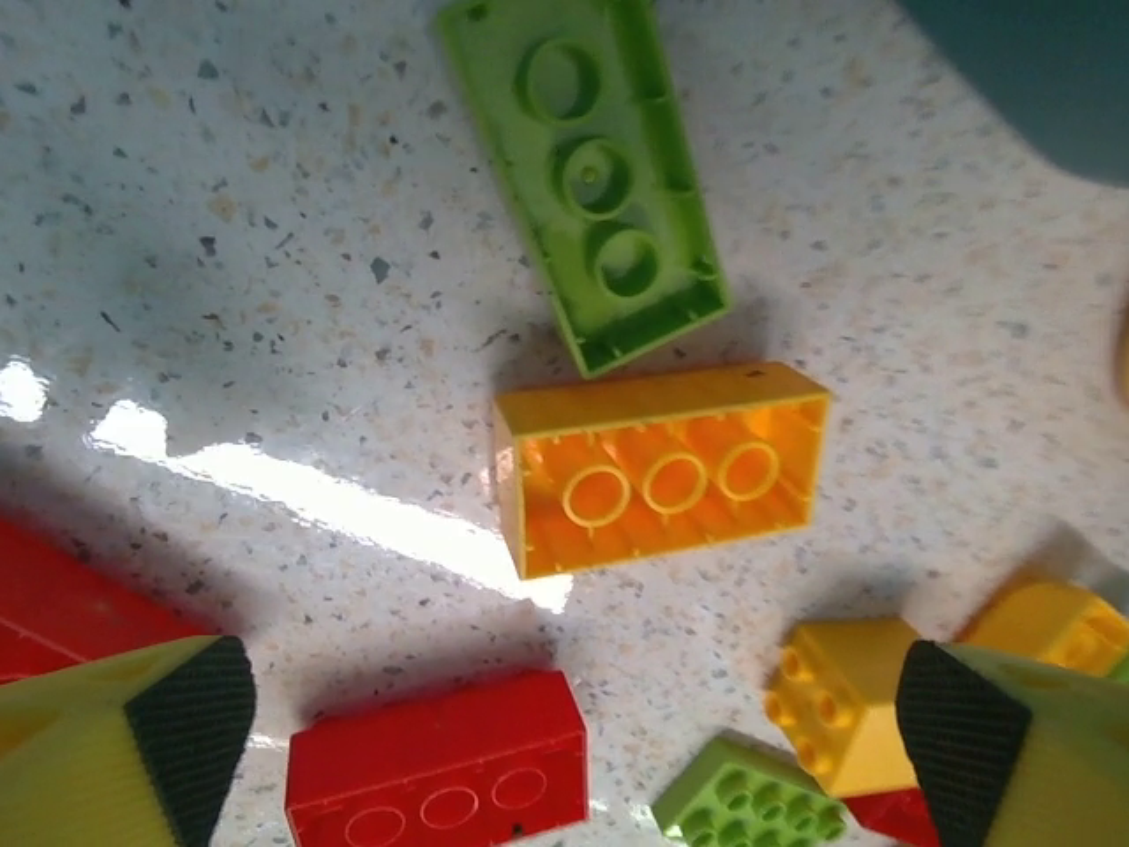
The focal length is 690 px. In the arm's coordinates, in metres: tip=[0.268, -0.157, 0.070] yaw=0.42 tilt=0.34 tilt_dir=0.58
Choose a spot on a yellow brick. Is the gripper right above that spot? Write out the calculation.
Yellow brick: at (1048, 622)
Where the gripper would land: (498, 510)
Gap right in the picture: about 0.158 m
Gap up in the picture: about -0.064 m
Picture right, in the arm's axes = (cos(yaw), sin(yaw)) = (cos(0.42), sin(0.42)) = (0.913, 0.408)
Picture up, in the arm's axes = (-sin(yaw), cos(yaw)) = (-0.408, 0.913)
Move = gap right * picture right + gap up * picture up = 0.158 * (0.913, 0.408) + (-0.064) * (-0.408, 0.913) = (0.170, 0.006) m
New position = tip + move = (0.268, -0.157) + (0.170, 0.006) = (0.438, -0.151) m
Length of the move = sqrt(0.170^2 + 0.006^2) = 0.170 m
Lined up (within 0.02 m)? 0.170 >= 0.02, so no
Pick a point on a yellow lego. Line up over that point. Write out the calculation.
Yellow lego: at (625, 468)
Where the gripper would land: (498, 510)
Gap right in the picture: about 0.025 m
Gap up in the picture: about 0.006 m
Picture right, in the arm's axes = (cos(yaw), sin(yaw)) = (cos(0.42), sin(0.42)) = (0.913, 0.408)
Picture up, in the arm's axes = (-sin(yaw), cos(yaw)) = (-0.408, 0.913)
Move = gap right * picture right + gap up * picture up = 0.025 * (0.913, 0.408) + 0.006 * (-0.408, 0.913) = (0.020, 0.016) m
New position = tip + move = (0.268, -0.157) + (0.020, 0.016) = (0.288, -0.141) m
Length of the move = sqrt(0.020^2 + 0.016^2) = 0.026 m
Lined up already (within 0.02 m)? 0.026 >= 0.02, so no
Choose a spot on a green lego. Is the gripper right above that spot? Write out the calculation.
Green lego: at (570, 92)
Where the gripper would land: (498, 510)
Gap right in the picture: about 0.016 m
Gap up in the picture: about 0.073 m
Picture right, in the arm's axes = (cos(yaw), sin(yaw)) = (cos(0.42), sin(0.42)) = (0.913, 0.408)
Picture up, in the arm's axes = (-sin(yaw), cos(yaw)) = (-0.408, 0.913)
Move = gap right * picture right + gap up * picture up = 0.016 * (0.913, 0.408) + 0.073 * (-0.408, 0.913) = (-0.015, 0.073) m
New position = tip + move = (0.268, -0.157) + (-0.015, 0.073) = (0.253, -0.084) m
Length of the move = sqrt((-0.015)^2 + 0.073^2) = 0.075 m
Lined up (within 0.02 m)? 0.075 >= 0.02, so no
